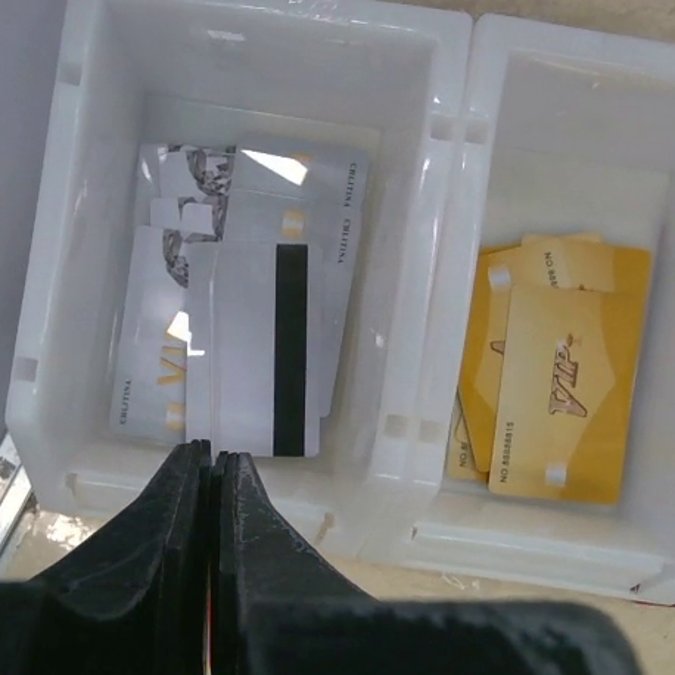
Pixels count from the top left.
breadth of the pale printed credit card near 576,327:
2 inches.
the pale printed credit card near 576,327 actual length:
3 inches.
sensor-to-pale printed credit card near 576,327 distance:
10 inches.
